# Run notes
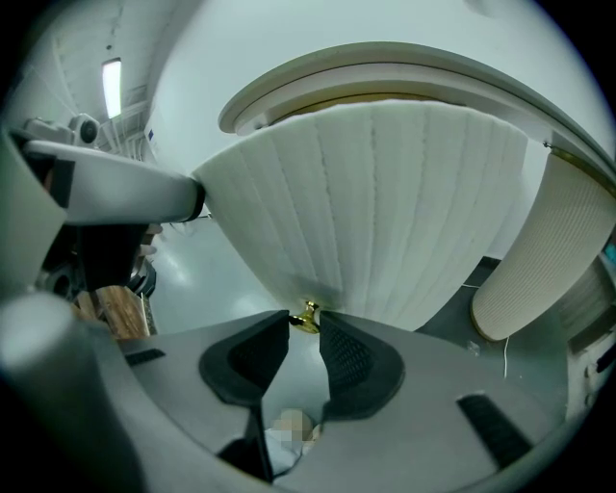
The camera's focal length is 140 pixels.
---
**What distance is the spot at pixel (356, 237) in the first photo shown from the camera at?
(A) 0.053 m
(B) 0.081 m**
B

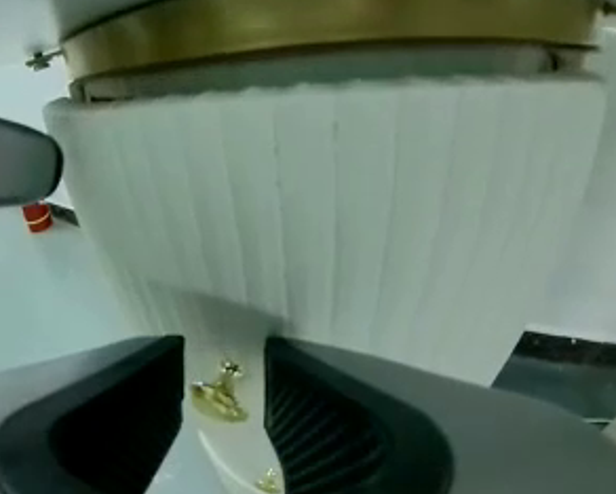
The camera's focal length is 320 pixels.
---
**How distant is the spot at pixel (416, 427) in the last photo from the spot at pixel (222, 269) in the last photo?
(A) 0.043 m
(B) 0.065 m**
B

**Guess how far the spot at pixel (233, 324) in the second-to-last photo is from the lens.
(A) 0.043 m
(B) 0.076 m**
B

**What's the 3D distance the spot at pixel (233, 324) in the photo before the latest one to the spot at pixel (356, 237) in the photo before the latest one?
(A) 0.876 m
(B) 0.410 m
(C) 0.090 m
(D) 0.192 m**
C

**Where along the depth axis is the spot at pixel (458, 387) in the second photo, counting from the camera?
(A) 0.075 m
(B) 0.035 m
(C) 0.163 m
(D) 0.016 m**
A

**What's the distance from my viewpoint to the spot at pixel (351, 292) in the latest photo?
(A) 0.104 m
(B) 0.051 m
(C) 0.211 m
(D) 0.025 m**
A

